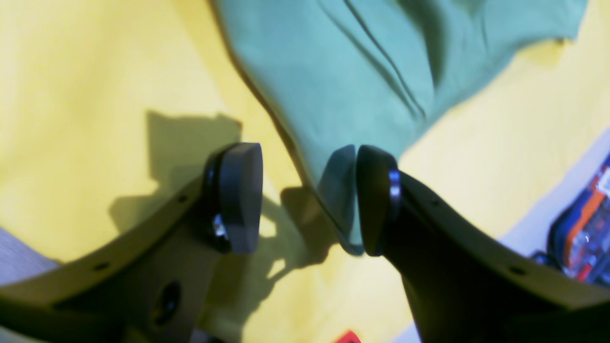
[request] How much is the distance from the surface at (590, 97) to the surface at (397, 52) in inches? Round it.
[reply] 10
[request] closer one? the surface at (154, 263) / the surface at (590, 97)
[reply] surface at (154, 263)
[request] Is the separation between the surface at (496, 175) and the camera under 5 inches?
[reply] no
